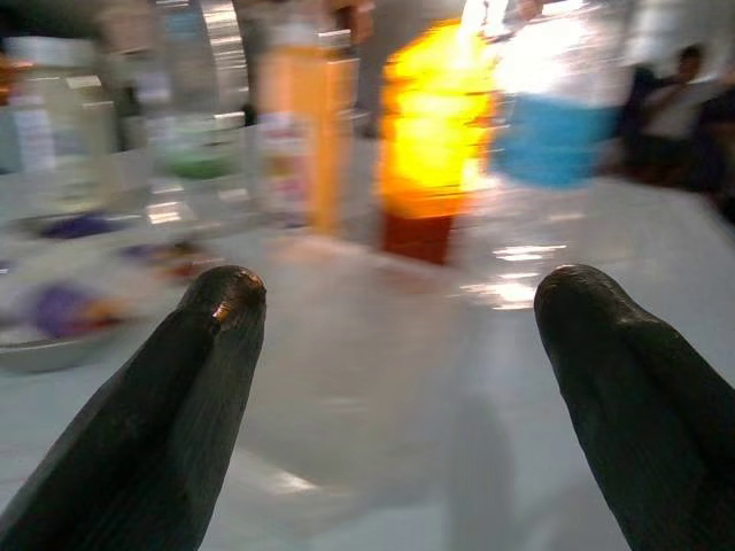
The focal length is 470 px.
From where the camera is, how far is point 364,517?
0.176 meters

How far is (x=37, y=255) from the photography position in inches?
10.50

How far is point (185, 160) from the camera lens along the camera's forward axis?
13.88 inches

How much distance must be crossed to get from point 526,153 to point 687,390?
0.249m

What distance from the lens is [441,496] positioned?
0.188 metres

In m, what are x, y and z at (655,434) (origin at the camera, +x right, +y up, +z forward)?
(0.039, -0.022, 0.063)

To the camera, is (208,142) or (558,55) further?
(208,142)

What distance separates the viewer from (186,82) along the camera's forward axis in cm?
33.2

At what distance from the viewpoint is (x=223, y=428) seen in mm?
75

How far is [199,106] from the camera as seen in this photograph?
0.340 meters

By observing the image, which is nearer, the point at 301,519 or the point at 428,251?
the point at 301,519

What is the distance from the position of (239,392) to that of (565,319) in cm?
6.2

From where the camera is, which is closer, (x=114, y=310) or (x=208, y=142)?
(x=114, y=310)

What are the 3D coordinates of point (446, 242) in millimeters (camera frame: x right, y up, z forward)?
(55, 19, 327)

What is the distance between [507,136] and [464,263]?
0.095 m

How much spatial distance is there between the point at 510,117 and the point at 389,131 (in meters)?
0.078

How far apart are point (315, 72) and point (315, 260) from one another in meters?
0.137

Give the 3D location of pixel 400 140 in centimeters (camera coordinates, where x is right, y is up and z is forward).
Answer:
(2.2, 8.6, 31.0)

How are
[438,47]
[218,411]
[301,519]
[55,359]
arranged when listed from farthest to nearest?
[438,47]
[55,359]
[301,519]
[218,411]

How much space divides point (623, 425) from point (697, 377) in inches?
0.49

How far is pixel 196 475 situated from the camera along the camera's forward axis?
66mm

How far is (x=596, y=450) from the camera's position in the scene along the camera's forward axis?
0.076m

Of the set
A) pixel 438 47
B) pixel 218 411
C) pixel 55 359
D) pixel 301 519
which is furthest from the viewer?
pixel 438 47
